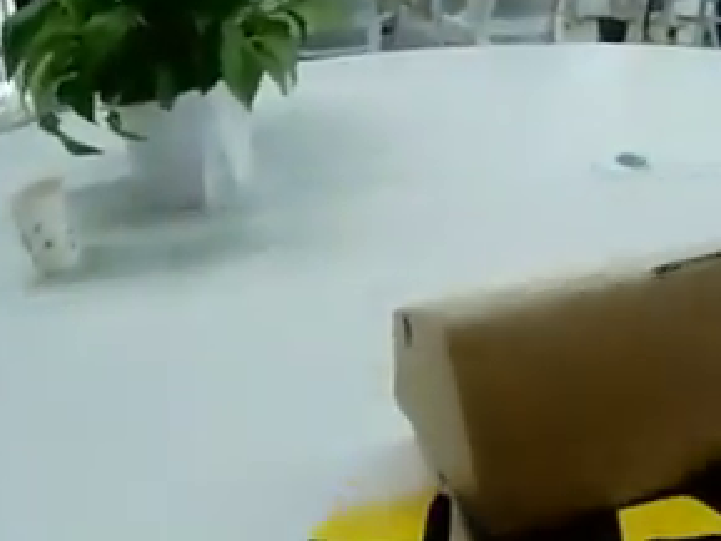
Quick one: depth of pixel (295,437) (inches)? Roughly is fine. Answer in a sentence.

Pixel (295,437) is at a depth of 12 inches.

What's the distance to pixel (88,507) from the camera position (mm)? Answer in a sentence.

Seen from the camera, pixel (88,507) lies at a depth of 273 millimeters.

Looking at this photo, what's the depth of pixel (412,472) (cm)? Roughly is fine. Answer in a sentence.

Pixel (412,472) lies at roughly 27 centimeters from the camera.

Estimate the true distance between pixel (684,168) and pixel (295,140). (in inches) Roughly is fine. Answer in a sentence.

Pixel (684,168) and pixel (295,140) are 18 inches apart.

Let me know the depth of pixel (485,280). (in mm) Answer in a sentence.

In camera coordinates, pixel (485,280) has a depth of 385 millimeters.

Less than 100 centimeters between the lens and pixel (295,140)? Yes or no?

Yes

